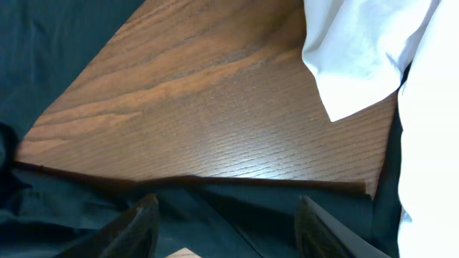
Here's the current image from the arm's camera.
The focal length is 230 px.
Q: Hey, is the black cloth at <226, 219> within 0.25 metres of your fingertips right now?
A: Yes
